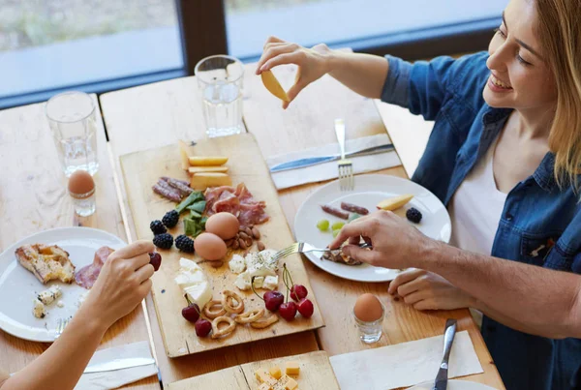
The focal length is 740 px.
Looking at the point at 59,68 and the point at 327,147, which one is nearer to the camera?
the point at 327,147

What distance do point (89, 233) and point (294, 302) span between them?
24.0 inches

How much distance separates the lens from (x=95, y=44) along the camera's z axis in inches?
149

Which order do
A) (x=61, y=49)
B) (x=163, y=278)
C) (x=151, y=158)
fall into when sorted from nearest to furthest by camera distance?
1. (x=163, y=278)
2. (x=151, y=158)
3. (x=61, y=49)

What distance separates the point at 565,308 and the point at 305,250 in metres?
0.64

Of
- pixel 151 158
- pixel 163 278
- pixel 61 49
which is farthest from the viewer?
pixel 61 49

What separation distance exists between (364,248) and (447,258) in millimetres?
205

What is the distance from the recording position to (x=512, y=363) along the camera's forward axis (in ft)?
6.76

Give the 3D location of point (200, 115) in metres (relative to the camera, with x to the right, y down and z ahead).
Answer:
(-0.29, -0.26, 2.40)

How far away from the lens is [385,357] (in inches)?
66.0

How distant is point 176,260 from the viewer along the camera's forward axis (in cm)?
185

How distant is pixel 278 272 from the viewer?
71.6 inches

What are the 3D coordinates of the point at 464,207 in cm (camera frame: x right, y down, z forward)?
(50, 4, 213)

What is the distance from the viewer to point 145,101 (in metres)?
2.46

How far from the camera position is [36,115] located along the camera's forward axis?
7.93 ft

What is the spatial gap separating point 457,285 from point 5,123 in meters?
1.53

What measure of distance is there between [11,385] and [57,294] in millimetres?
322

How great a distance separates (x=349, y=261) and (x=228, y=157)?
519mm

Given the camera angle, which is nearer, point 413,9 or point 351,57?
point 351,57

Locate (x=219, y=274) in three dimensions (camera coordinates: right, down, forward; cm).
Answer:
(-18, 20, 181)

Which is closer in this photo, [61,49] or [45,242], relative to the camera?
[45,242]

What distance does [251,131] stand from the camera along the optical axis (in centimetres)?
234

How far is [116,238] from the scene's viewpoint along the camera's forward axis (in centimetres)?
194
